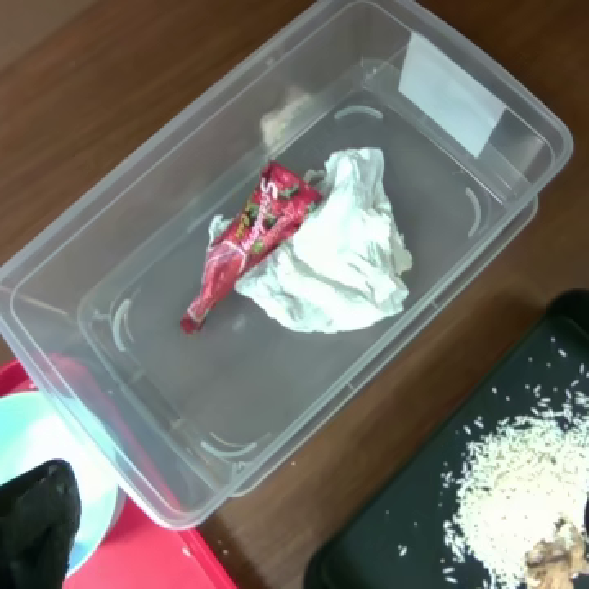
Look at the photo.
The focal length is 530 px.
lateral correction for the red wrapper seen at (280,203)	Left
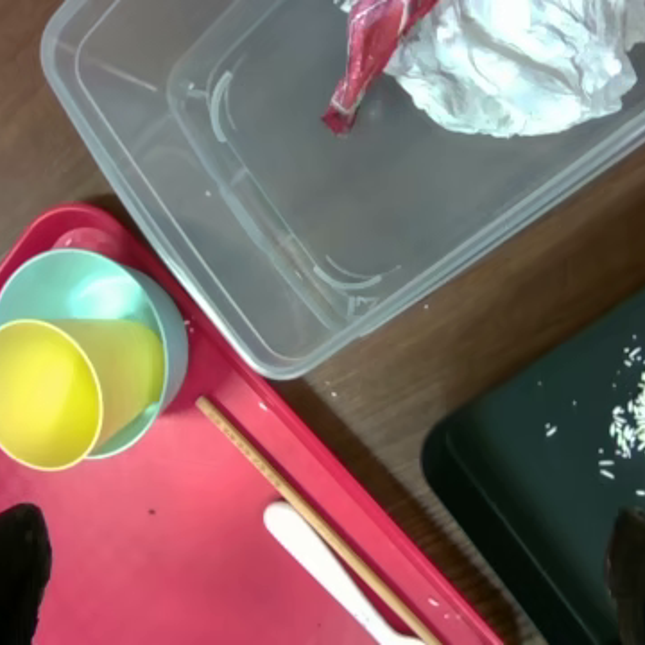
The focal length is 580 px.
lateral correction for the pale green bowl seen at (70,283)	Left
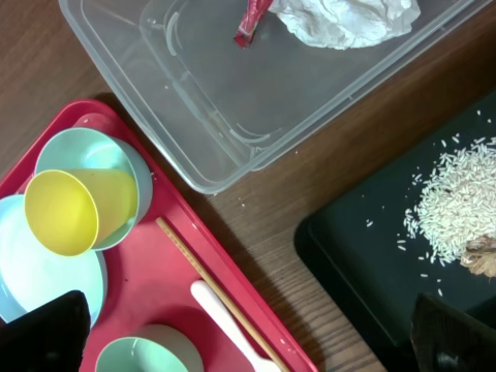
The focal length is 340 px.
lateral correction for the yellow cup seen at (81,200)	Left
